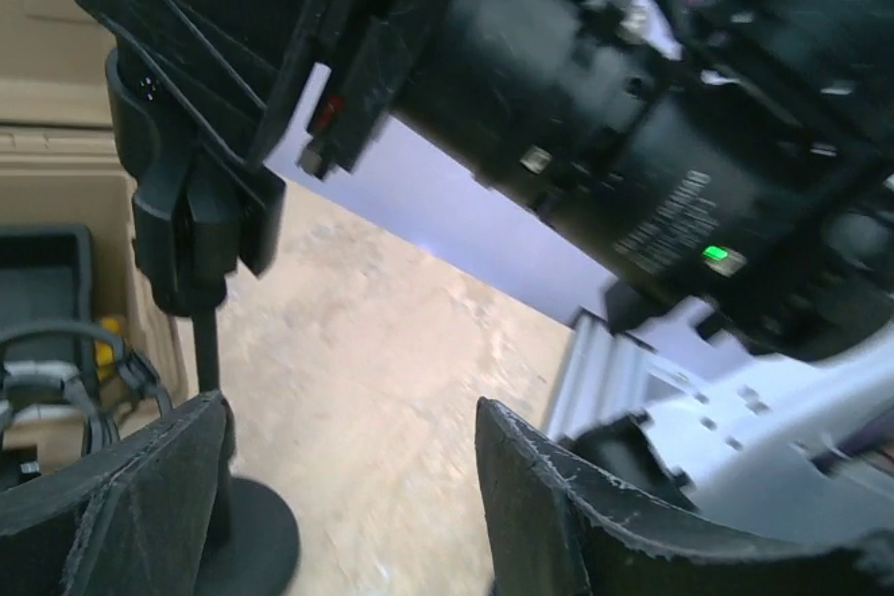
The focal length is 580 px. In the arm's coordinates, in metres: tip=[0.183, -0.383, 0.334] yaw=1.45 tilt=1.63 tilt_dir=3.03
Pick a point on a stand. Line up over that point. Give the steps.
Stand: pixel (202, 345)
Spot straight below the gripper: below the picture
Error right in the picture ~ -0.054 m
Error up in the picture ~ 0.098 m
Picture right, in the arm's axes = (cos(yaw), sin(yaw)) = (cos(1.45), sin(1.45)) = (0.121, 0.993)
Picture up, in the arm's axes = (-sin(yaw), cos(yaw)) = (-0.993, 0.121)
Move = error right * picture right + error up * picture up = -0.054 * (0.121, 0.993) + 0.098 * (-0.993, 0.121) = (-0.104, -0.042) m
Goal = tip + move = (0.183, -0.383) + (-0.104, -0.042) = (0.079, -0.425) m
Distance to move = sqrt((-0.104)**2 + (-0.042)**2) = 0.112 m
Lined up before moving (within 0.02 m)? 0.112 >= 0.02, so no
